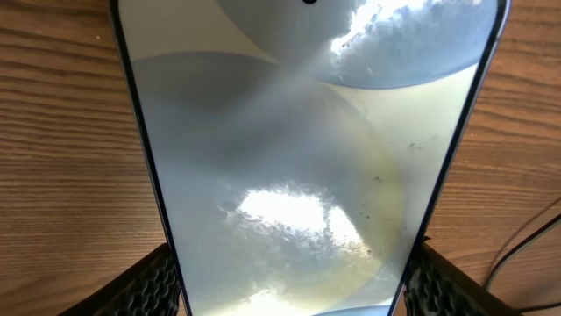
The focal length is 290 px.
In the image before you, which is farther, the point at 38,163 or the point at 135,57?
the point at 38,163

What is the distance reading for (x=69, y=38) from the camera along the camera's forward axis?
107mm

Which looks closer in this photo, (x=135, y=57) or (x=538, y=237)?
(x=135, y=57)

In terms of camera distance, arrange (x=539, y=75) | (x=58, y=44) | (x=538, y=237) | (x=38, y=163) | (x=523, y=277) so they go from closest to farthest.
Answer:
(x=58, y=44), (x=38, y=163), (x=539, y=75), (x=538, y=237), (x=523, y=277)

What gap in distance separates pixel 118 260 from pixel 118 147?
0.09m

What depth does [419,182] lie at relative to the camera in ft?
0.24

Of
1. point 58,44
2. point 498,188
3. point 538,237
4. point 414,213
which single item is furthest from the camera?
point 538,237

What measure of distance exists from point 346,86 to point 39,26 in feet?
0.38

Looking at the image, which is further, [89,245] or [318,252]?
[89,245]

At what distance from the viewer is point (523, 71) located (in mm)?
153

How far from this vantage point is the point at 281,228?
80 mm

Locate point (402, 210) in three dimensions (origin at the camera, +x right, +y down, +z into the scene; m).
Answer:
(0.033, 0.014, 0.078)

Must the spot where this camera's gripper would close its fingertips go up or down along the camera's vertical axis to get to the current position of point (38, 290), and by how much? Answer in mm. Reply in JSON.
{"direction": "down", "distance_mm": 54}

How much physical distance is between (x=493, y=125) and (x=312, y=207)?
157mm

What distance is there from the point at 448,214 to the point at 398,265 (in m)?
0.16

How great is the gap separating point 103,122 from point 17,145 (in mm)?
40

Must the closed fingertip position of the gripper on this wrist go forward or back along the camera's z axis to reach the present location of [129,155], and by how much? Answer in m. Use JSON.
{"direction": "forward", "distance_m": 0.046}

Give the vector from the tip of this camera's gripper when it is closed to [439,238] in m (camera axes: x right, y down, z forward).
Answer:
(0.132, 0.032, 0.139)

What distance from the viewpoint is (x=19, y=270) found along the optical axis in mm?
173

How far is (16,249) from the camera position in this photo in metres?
0.16

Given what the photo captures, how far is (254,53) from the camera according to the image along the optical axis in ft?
0.19

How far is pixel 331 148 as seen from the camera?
0.223 ft

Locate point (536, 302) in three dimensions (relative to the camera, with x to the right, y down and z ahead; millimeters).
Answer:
(326, 184, 362)

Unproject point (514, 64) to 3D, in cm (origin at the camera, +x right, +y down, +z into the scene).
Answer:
(12.4, -5.0, 14.9)

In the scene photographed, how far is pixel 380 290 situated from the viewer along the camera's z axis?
94mm

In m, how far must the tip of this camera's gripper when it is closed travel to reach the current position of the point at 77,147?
0.11
